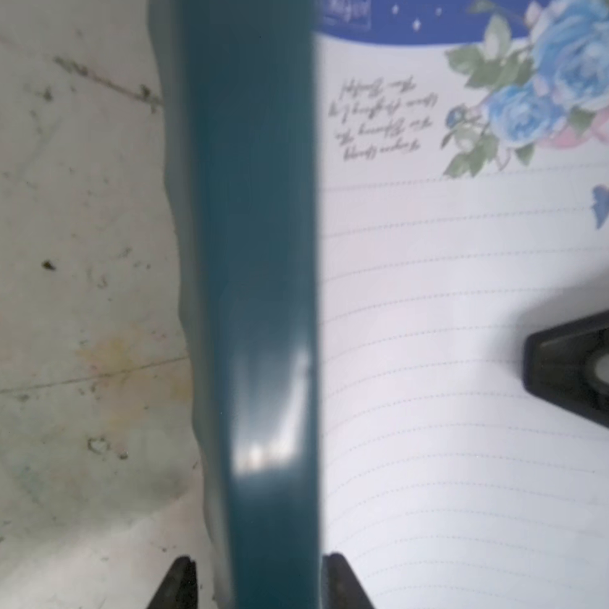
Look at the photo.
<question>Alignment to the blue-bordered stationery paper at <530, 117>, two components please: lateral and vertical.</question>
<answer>Right 6.7cm; up 8.9cm</answer>
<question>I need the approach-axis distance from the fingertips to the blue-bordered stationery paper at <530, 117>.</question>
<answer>5.4cm</answer>
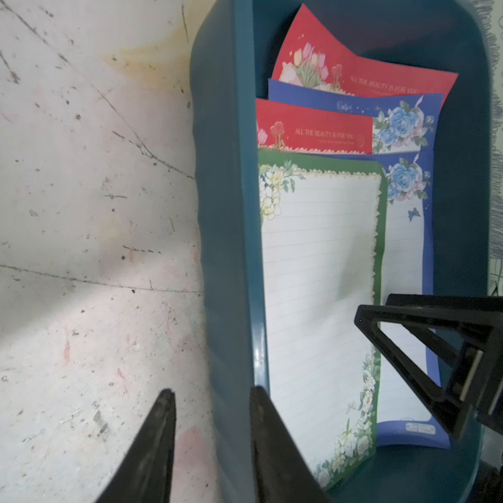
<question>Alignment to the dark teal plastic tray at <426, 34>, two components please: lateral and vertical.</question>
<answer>Right 15.7cm; up 12.4cm</answer>
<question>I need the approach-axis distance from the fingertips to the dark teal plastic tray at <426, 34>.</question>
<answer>18.7cm</answer>
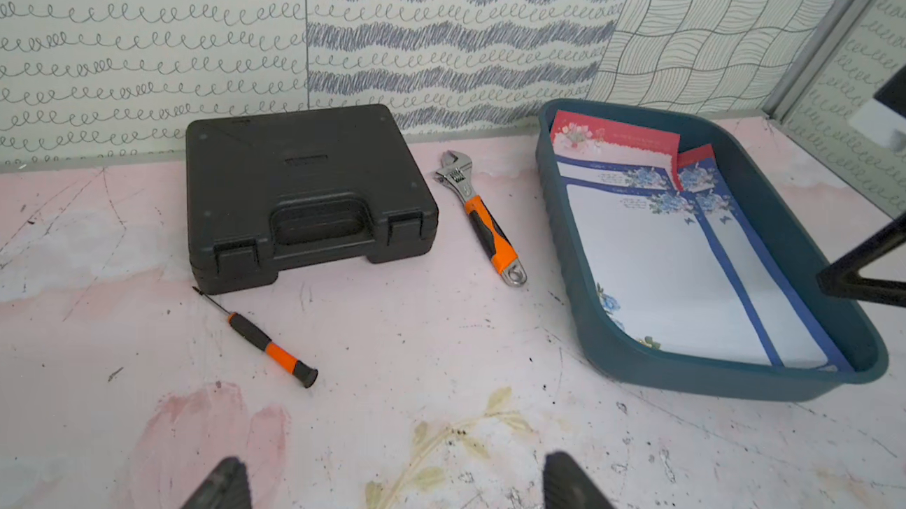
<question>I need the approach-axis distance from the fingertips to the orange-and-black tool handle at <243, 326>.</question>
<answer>25.7cm</answer>
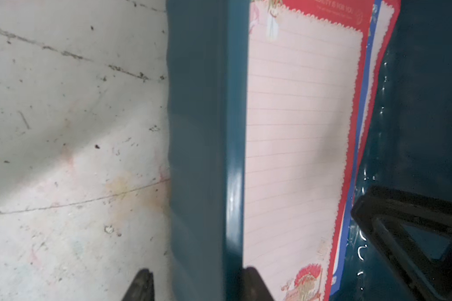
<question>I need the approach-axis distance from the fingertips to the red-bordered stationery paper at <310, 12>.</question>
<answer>14.0cm</answer>
